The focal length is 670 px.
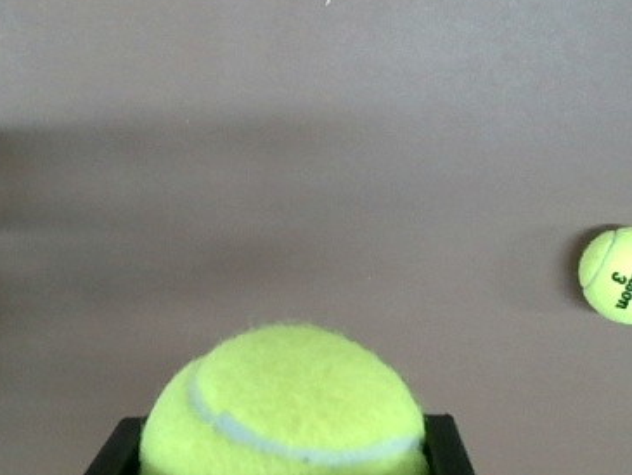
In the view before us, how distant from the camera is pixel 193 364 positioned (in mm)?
139

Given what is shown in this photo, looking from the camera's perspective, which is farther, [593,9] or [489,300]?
[489,300]

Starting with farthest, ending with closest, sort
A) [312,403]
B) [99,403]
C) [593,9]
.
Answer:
[99,403]
[593,9]
[312,403]

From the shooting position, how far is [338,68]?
1.580 feet

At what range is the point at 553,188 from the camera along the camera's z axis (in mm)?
491

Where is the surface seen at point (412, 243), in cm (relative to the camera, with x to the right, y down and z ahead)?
(7.3, 0.4, 50.8)

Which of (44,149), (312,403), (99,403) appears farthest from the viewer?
(99,403)

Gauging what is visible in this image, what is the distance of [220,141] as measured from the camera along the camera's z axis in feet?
1.639

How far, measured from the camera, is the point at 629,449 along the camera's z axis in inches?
21.03

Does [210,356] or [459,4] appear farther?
[459,4]

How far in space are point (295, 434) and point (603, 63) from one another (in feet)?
1.432

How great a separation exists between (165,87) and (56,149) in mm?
98

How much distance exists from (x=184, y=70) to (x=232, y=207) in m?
0.108

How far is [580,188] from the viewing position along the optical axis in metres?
0.490

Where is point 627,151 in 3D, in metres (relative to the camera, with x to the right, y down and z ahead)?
(0.228, -0.063, 0.481)

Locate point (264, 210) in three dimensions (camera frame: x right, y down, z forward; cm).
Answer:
(-3.9, -2.1, 50.9)

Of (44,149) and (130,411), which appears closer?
(44,149)

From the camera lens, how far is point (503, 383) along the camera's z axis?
529 millimetres

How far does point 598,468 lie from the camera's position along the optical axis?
54.0 centimetres

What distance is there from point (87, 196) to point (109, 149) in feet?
0.135

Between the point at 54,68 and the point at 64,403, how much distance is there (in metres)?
0.268

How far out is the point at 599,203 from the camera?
49.1 cm

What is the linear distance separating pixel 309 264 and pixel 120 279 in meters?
0.149
